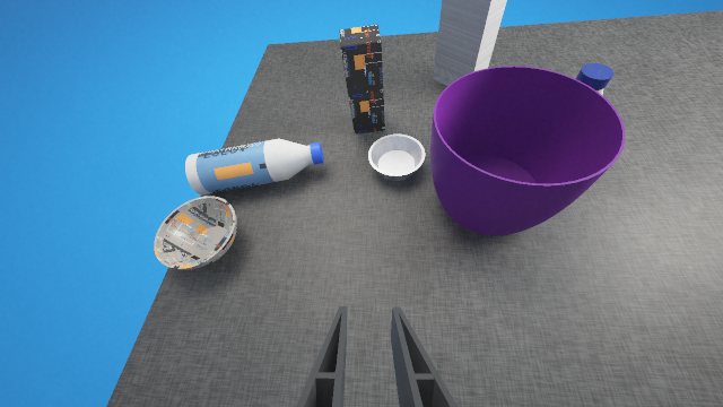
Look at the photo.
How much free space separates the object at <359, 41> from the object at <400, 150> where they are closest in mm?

36mm.

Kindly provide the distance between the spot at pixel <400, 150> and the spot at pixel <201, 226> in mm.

300mm.

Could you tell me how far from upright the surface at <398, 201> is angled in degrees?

90°.

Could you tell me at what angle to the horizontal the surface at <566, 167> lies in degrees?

80°.

